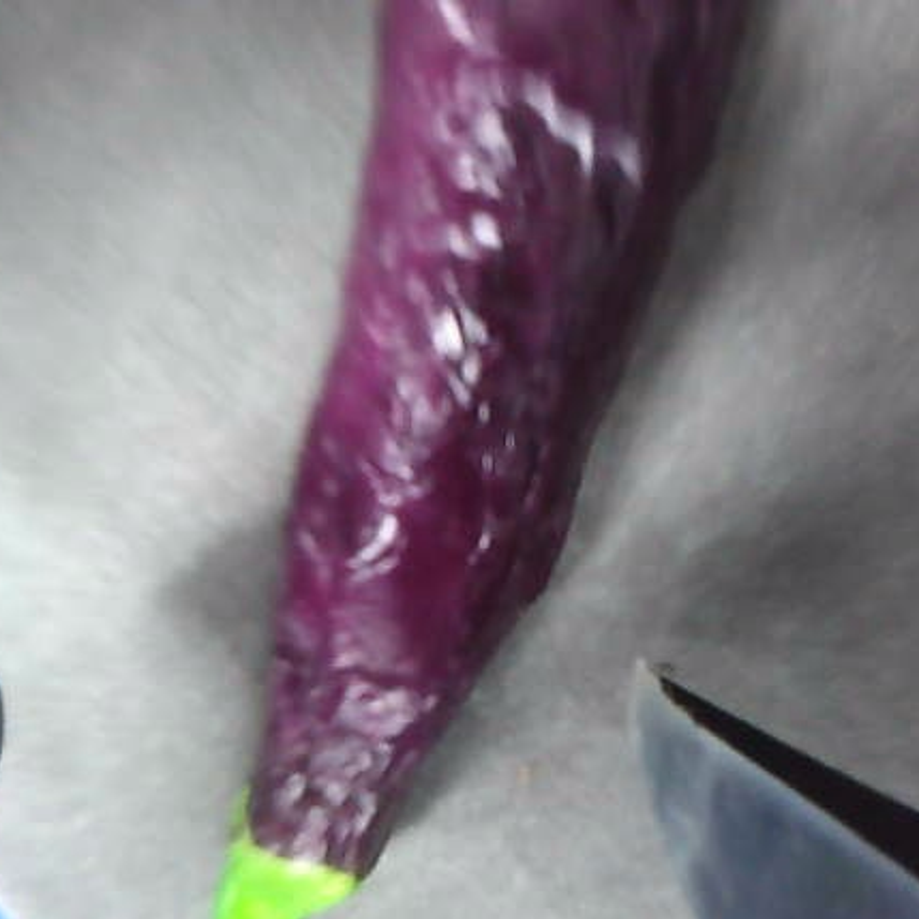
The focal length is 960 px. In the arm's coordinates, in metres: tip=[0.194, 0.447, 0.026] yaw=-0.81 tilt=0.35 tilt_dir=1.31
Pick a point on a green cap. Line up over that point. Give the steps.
Green cap: at (270, 890)
Going straight down, the gripper lands at: (326, 697)
Error right in the picture ≈ -0.006 m
Error up in the picture ≈ -0.027 m
Picture right, in the arm's axes = (cos(yaw), sin(yaw)) = (cos(-0.81), sin(-0.81)) = (0.689, -0.724)
Picture up, in the arm's axes = (-sin(yaw), cos(yaw)) = (0.724, 0.689)
Move = error right × picture right + error up × picture up = -0.006 × (0.689, -0.724) + (-0.027) × (0.724, 0.689) = (-0.024, -0.014) m
Target = tip + move = (0.194, 0.447) + (-0.024, -0.014) = (0.170, 0.433) m
Length of the move = √((-0.024)² + (-0.014)²) = 0.028 m
Already lined up (within 0.02 m)? 0.028 ≥ 0.02, so no
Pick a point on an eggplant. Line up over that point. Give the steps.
Eggplant: at (547, 127)
Going straight down, the gripper lands at: (326, 697)
Error right in the picture ≈ 0.027 m
Error up in the picture ≈ 0.069 m
Picture right, in the arm's axes = (cos(yaw), sin(yaw)) = (cos(-0.81), sin(-0.81)) = (0.689, -0.724)
Picture up, in the arm's axes = (-sin(yaw), cos(yaw)) = (0.724, 0.689)
Move = error right × picture right + error up × picture up = 0.027 × (0.689, -0.724) + 0.069 × (0.724, 0.689) = (0.069, 0.028) m
Target = tip + move = (0.194, 0.447) + (0.069, 0.028) = (0.263, 0.475) m
Length of the move = √(0.069² + 0.028²) = 0.074 m
Already lined up (within 0.02 m)? 0.074 ≥ 0.02, so no
